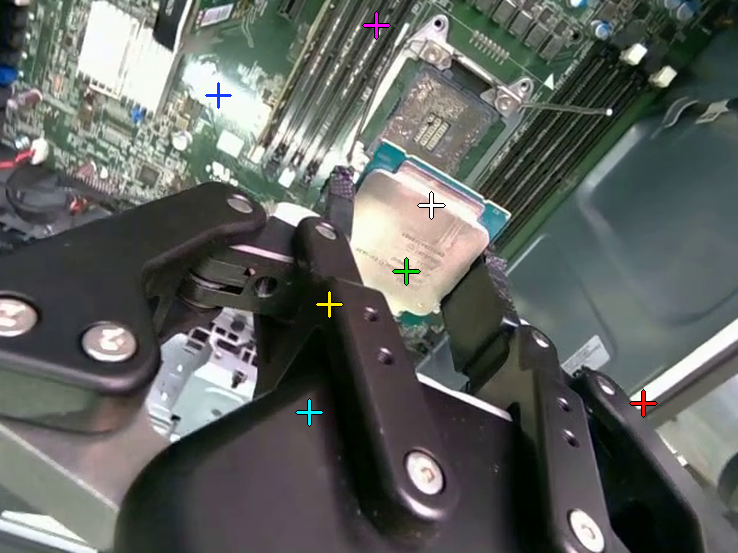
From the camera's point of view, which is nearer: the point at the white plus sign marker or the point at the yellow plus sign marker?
The point at the yellow plus sign marker
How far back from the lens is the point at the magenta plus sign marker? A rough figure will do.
About 24 centimetres
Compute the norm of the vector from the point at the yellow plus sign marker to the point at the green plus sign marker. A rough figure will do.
About 7 centimetres
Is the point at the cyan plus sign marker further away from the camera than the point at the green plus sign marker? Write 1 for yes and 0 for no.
0
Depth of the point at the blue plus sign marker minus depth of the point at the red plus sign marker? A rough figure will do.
About 9 centimetres
